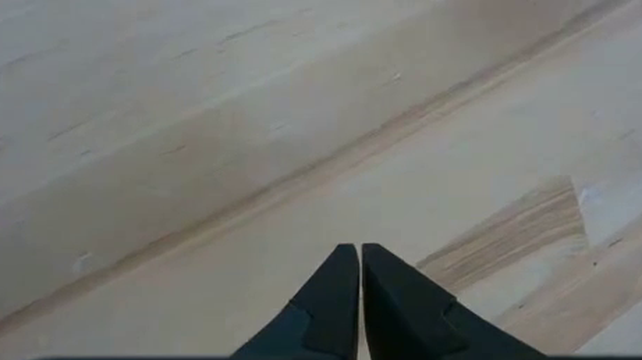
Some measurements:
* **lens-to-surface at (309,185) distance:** 16 cm
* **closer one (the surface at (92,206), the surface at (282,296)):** the surface at (92,206)
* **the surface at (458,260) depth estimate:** 18 cm
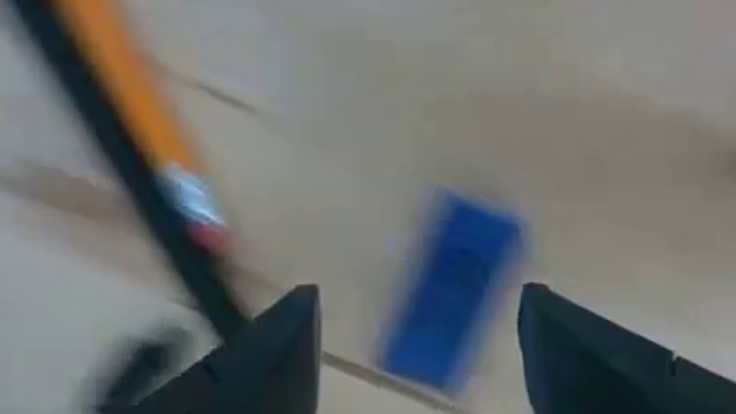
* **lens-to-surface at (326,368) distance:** 15 cm
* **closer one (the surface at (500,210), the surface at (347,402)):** the surface at (500,210)
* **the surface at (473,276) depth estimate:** 13 cm
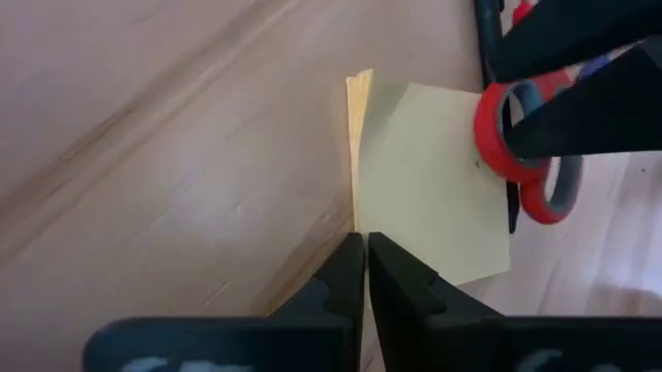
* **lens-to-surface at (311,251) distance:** 10 cm
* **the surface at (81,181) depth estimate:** 7 cm
